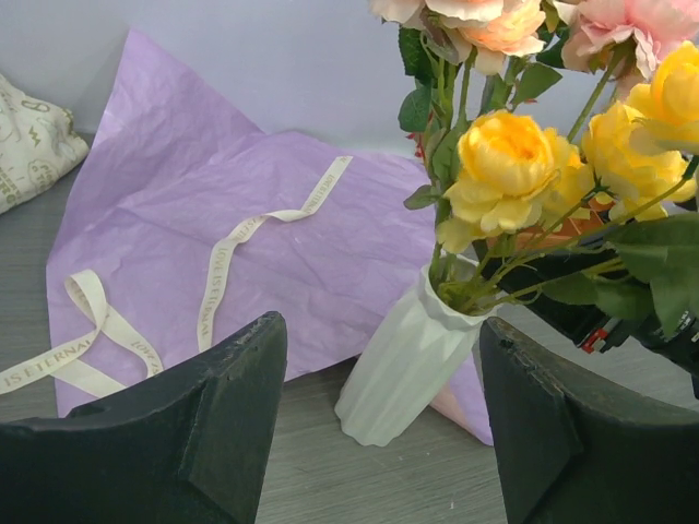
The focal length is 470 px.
depth at point (561, 314) (cm) = 33
depth at point (597, 171) (cm) = 21
depth at point (215, 33) (cm) = 66
depth at point (627, 230) (cm) = 24
depth at point (522, 451) (cm) = 10
depth at point (165, 492) (cm) = 7
